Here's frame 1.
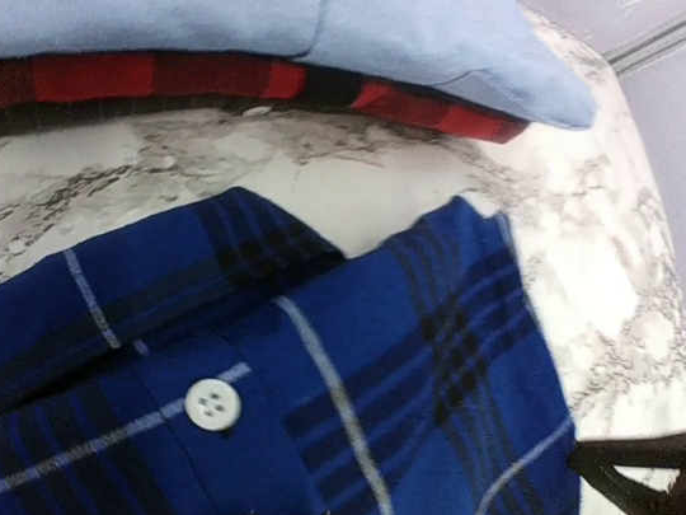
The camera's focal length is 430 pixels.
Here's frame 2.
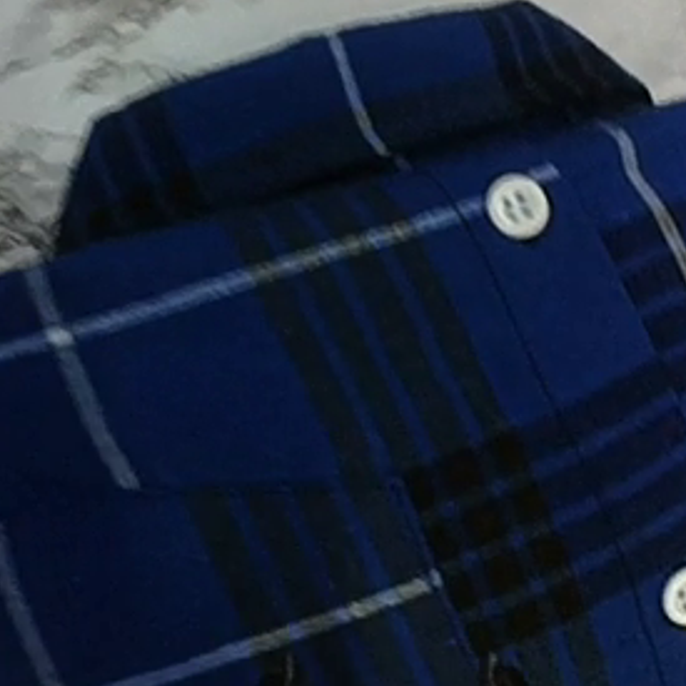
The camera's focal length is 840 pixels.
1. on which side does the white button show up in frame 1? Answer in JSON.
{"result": "left"}
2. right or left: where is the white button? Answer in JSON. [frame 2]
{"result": "right"}
